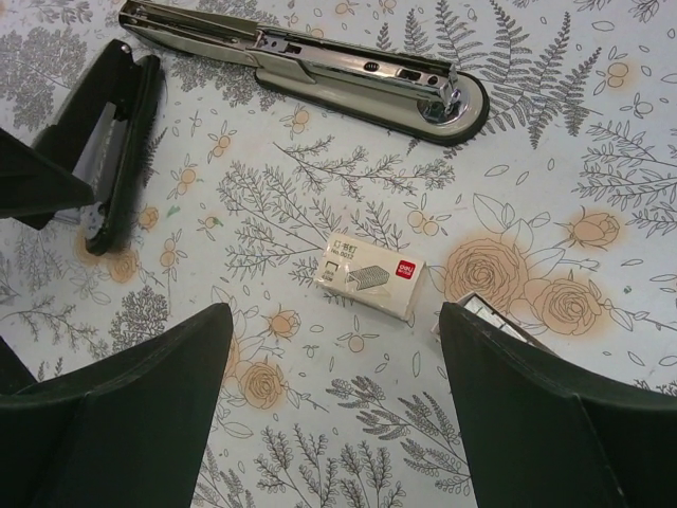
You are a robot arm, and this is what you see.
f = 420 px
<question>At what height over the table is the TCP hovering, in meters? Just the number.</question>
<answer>0.084</answer>
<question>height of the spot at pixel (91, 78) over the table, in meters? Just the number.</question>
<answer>0.042</answer>
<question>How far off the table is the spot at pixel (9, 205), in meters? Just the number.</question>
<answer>0.088</answer>
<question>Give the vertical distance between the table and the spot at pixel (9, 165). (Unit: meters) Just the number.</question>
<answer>0.093</answer>
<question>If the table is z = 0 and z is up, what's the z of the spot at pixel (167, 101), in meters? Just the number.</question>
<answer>0.000</answer>
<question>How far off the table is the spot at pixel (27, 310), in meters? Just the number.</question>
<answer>0.000</answer>
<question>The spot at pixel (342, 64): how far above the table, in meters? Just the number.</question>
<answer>0.027</answer>
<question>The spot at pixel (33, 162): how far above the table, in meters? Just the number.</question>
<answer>0.082</answer>
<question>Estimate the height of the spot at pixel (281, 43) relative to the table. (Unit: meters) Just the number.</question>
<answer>0.027</answer>
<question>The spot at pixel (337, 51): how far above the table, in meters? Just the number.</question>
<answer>0.026</answer>
